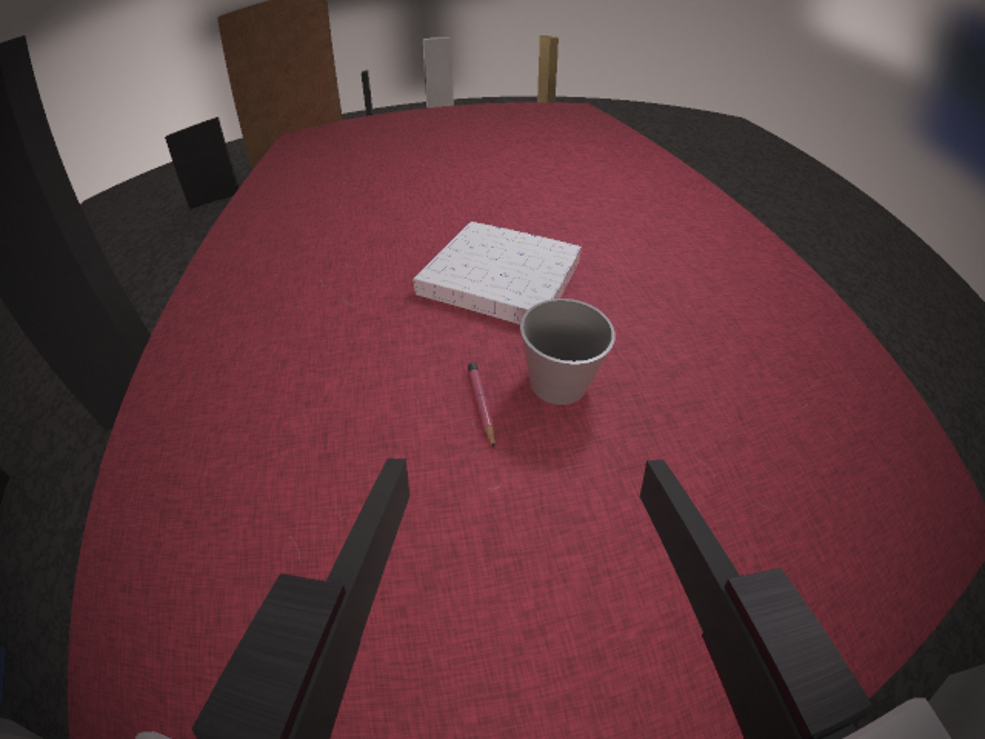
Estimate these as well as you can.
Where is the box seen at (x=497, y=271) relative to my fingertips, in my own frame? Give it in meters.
0.017 metres left, 0.053 metres up, 0.414 metres forward

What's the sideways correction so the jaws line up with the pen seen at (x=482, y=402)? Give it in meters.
0.030 metres left

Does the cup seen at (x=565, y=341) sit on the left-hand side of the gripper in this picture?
no

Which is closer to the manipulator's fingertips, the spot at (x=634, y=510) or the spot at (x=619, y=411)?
the spot at (x=634, y=510)

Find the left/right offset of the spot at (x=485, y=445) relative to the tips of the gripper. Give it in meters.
0.026 metres left

